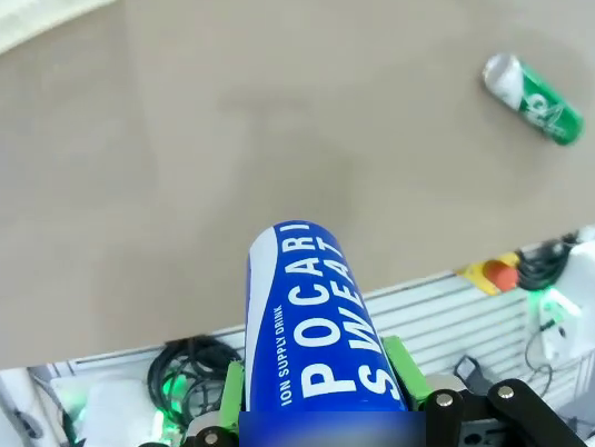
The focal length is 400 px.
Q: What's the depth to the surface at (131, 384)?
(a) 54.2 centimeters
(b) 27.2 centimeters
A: (a) 54.2 centimeters
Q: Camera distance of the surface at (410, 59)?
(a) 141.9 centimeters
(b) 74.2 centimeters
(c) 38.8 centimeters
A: (c) 38.8 centimeters
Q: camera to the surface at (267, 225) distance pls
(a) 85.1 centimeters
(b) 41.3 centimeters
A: (b) 41.3 centimeters
